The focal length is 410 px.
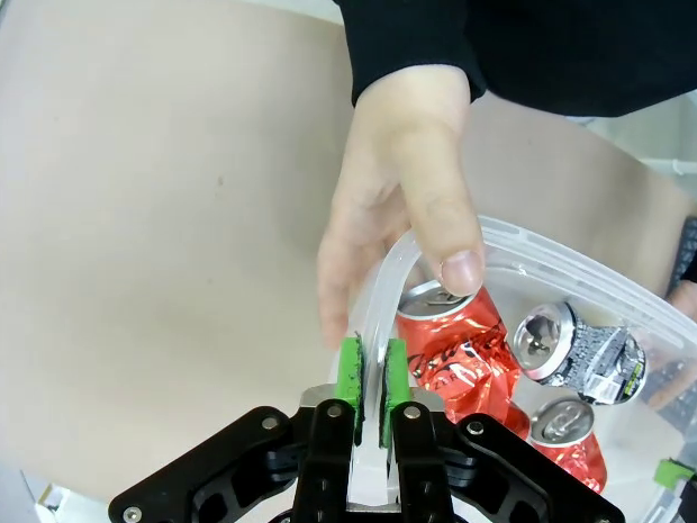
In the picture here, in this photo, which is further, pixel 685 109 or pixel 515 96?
pixel 685 109

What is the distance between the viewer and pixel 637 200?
413 millimetres

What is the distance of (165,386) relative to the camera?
0.379 meters

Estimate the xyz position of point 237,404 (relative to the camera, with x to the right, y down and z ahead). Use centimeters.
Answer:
(-11.4, 14.7, 39.2)

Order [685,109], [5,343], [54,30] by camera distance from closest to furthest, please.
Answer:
[54,30], [5,343], [685,109]

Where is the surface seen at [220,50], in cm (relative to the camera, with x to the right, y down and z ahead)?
(-11.7, -19.4, 32.8)

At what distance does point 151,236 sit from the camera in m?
0.351

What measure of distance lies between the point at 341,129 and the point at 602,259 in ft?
1.095

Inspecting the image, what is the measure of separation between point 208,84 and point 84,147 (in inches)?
5.36

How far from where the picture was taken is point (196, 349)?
376mm

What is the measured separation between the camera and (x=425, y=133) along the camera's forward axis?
0.554 ft

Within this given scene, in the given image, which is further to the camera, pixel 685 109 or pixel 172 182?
pixel 685 109

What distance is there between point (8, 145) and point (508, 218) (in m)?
0.534

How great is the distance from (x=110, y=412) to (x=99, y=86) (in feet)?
1.120

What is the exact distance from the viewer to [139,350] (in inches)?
14.51

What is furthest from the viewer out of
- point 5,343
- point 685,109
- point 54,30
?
point 685,109

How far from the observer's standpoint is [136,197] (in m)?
0.342

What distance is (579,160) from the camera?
393 mm

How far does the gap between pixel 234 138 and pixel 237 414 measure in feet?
0.899

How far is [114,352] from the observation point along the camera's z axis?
36.5 cm

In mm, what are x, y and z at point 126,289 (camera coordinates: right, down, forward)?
(-216, 27, 356)

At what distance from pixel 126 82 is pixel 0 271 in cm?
24.9
